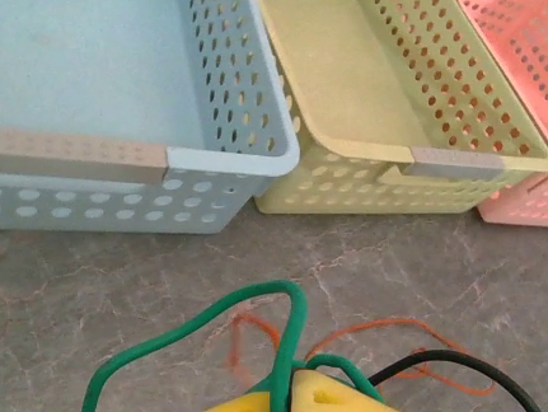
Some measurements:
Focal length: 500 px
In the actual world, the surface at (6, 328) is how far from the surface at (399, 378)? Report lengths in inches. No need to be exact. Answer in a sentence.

distance from the surface at (6, 328) to the surface at (399, 378) is roughly 8 in

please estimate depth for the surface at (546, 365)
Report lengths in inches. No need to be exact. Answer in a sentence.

The image puts the surface at (546, 365) at a depth of 14 in.

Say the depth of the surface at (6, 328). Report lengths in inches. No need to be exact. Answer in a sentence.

From the viewpoint of this photo, the surface at (6, 328) is 8 in away.

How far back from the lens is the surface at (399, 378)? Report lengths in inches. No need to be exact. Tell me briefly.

The depth of the surface at (399, 378) is 12 in.

